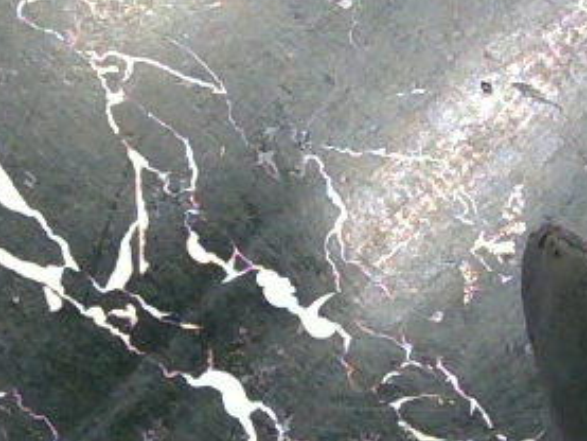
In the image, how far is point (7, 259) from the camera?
26.9cm

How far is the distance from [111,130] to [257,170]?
0.045 m

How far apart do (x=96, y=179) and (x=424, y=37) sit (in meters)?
0.107

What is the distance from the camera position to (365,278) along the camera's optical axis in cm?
28.1

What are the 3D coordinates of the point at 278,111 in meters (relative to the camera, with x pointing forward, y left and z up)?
(0.273, 0.005, 0.033)

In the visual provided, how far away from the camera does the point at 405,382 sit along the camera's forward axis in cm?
28.6

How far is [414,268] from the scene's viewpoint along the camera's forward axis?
0.282 meters

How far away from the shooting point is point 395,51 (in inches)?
10.81

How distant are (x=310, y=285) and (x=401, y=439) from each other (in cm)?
5.5

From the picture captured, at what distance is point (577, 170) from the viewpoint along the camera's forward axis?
285 millimetres

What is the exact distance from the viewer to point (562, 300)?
0.134 metres

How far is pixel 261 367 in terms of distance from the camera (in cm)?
28.1

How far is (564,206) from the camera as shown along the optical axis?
0.285 meters

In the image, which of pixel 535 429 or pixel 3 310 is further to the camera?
pixel 535 429

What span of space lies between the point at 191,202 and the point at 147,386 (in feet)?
0.185

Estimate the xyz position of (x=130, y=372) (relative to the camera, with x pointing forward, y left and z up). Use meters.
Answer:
(0.277, 0.049, -0.044)

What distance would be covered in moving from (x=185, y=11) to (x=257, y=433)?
128mm

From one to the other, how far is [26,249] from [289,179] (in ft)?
0.263

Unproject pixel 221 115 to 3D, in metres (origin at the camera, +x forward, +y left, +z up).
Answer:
(0.271, 0.022, 0.031)
